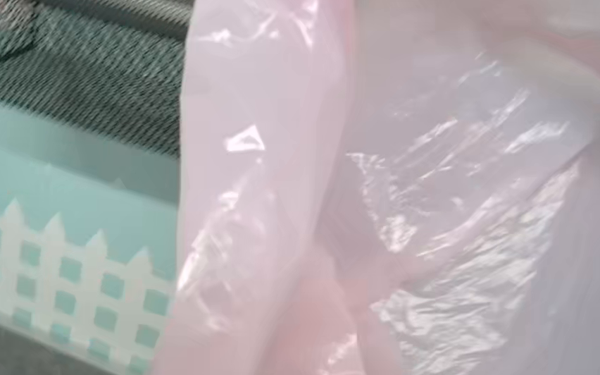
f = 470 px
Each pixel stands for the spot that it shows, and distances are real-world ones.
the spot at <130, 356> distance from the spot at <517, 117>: 55 cm
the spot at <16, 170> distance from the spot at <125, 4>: 24 cm
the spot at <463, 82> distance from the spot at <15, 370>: 55 cm
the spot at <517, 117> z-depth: 18 cm
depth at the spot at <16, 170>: 52 cm
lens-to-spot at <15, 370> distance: 49 cm
